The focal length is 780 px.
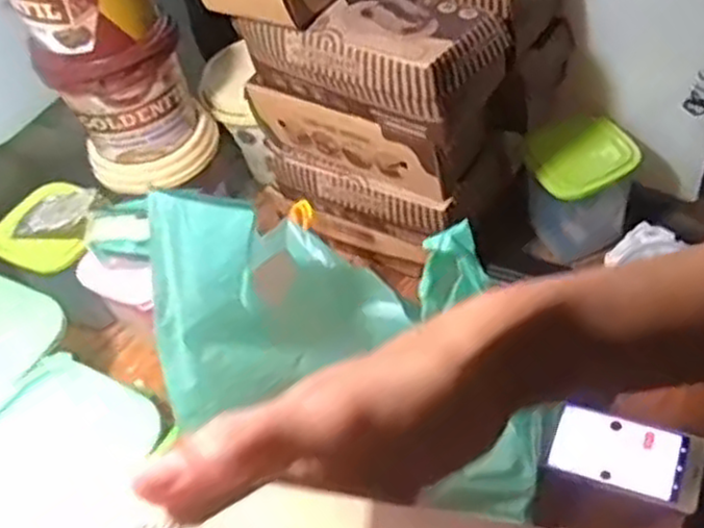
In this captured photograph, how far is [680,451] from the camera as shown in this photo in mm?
642

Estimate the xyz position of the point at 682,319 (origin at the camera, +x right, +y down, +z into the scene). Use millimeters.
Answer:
(124, 21, 281)

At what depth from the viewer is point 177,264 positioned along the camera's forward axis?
1.434ft

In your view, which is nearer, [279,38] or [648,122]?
[279,38]

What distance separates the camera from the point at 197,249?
0.43m

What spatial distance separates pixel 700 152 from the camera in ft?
2.44

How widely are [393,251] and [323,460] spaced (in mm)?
577

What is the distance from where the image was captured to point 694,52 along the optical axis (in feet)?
2.20

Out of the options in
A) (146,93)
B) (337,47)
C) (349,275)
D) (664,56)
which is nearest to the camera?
(349,275)

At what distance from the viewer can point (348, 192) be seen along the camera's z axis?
2.465 ft

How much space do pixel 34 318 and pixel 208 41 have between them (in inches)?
17.33

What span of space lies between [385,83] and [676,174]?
36.0 cm

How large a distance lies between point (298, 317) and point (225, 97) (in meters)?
0.45

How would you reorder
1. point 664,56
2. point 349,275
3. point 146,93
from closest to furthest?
point 349,275 → point 664,56 → point 146,93

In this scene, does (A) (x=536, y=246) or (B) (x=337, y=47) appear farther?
(A) (x=536, y=246)

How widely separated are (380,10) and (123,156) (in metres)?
0.34

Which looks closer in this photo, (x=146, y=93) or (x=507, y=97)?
(x=507, y=97)

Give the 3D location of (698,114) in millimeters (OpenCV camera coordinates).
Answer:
(328, -143, 712)

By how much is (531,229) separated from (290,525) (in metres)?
0.65

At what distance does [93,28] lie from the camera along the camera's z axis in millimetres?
706

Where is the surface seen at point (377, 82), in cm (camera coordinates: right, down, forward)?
(2.1, -13.9, 60.3)

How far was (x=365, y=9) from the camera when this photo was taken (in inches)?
24.52

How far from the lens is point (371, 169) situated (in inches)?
28.16
